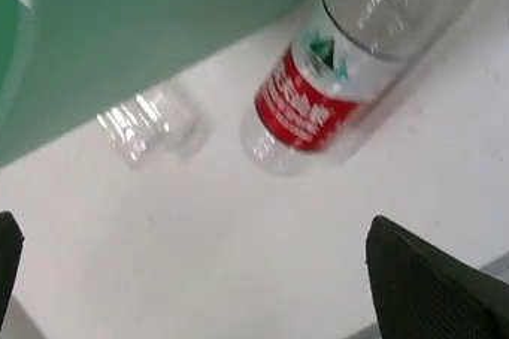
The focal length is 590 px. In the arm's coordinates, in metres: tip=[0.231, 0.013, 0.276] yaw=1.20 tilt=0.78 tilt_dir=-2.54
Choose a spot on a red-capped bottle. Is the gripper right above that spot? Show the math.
Red-capped bottle: at (373, 15)
Going straight down, the gripper lands at: (500, 24)
Offset right in the picture ≈ -0.055 m
Offset up in the picture ≈ 0.004 m
Picture right, in the arm's axes = (cos(yaw), sin(yaw)) = (cos(1.20), sin(1.20)) = (0.362, 0.932)
Picture up, in the arm's axes = (-sin(yaw), cos(yaw)) = (-0.932, 0.362)
Move = offset right * picture right + offset up * picture up = -0.055 * (0.362, 0.932) + 0.004 * (-0.932, 0.362) = (-0.024, -0.050) m
Target = tip + move = (0.231, 0.013) + (-0.024, -0.050) = (0.207, -0.037) m
Length of the move = sqrt((-0.024)^2 + (-0.050)^2) = 0.055 m
Lined up (within 0.02 m)? 0.055 >= 0.02, so no
